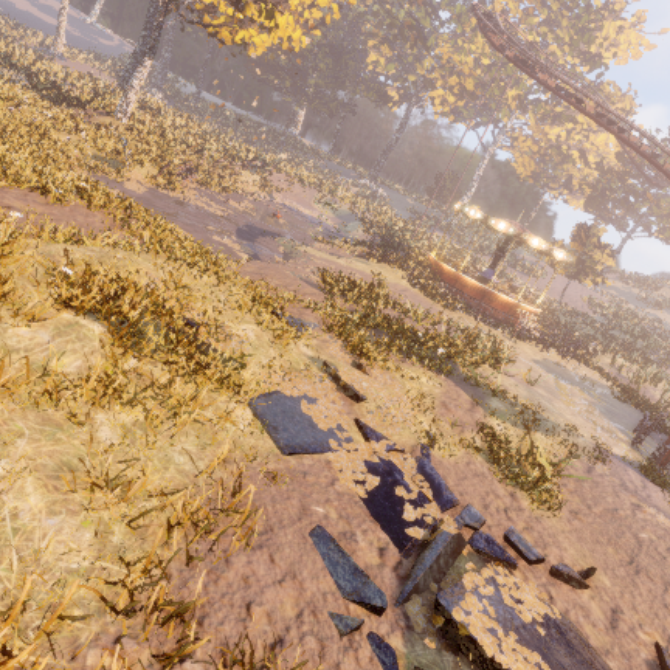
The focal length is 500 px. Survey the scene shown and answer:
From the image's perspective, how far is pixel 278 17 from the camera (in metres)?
21.7

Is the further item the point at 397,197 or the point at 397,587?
the point at 397,197

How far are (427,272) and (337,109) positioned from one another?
145 ft

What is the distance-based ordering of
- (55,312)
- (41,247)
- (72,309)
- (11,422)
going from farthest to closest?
(41,247), (72,309), (55,312), (11,422)

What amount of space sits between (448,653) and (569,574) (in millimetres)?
3027

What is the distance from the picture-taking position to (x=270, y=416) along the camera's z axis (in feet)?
26.1

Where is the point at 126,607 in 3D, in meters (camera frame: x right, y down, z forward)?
(-1.56, 2.04, 3.96)

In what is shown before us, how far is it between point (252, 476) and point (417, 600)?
7.95 feet

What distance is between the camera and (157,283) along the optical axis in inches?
366

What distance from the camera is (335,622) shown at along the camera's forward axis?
503 centimetres

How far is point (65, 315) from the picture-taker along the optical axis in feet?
24.5

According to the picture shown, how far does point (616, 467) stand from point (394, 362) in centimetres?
619

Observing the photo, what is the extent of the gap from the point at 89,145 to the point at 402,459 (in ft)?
64.1

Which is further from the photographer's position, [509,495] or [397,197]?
[397,197]

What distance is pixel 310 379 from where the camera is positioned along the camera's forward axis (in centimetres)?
973

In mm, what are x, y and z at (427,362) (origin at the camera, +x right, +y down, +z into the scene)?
(2490, 687, 13210)

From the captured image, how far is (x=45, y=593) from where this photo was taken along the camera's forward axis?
414 cm

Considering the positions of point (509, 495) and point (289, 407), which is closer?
point (289, 407)

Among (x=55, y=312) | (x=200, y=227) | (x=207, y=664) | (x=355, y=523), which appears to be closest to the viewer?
(x=207, y=664)

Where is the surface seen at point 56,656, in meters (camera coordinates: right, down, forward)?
(-1.96, 2.27, 3.78)

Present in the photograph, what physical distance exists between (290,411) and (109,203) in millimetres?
8307

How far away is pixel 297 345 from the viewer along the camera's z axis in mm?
10533

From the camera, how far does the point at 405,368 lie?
488 inches
